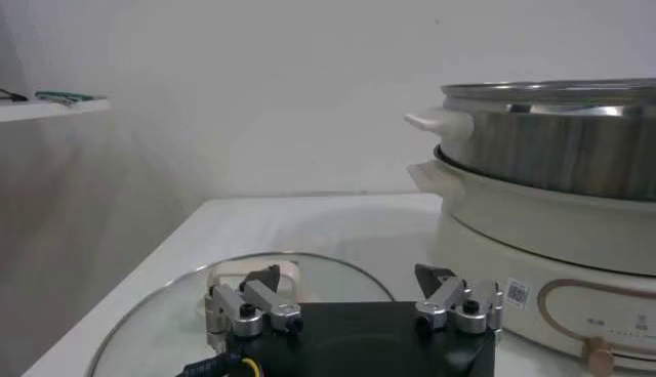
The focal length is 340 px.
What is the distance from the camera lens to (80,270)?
77.5 cm

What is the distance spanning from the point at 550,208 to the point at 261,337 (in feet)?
0.753

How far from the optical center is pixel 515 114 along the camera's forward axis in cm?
25.8

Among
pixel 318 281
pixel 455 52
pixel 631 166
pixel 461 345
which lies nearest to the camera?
pixel 461 345

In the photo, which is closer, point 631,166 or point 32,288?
point 631,166

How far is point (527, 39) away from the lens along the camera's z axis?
60.3 centimetres

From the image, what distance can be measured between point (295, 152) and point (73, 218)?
1.696ft

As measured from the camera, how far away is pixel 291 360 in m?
0.136

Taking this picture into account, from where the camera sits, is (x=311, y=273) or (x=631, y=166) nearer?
(x=631, y=166)

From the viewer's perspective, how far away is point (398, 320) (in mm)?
160

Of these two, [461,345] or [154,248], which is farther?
[154,248]

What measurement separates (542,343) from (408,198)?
40.4 centimetres

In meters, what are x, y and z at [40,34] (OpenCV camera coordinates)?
(-0.535, -0.289, 0.614)

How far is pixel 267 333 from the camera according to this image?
0.154 meters

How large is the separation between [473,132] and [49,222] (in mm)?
875

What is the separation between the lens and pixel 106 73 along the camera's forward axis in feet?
2.082

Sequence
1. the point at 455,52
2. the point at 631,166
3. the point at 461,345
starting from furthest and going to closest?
the point at 455,52, the point at 631,166, the point at 461,345

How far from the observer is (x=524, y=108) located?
0.827 feet

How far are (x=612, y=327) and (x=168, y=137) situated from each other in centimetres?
71.5

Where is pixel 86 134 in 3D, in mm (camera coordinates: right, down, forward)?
(-494, -115, 673)

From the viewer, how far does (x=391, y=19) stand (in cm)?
59.7

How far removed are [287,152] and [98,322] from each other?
42.5cm

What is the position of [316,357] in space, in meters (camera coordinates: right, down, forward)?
(-0.006, 0.067, 0.137)
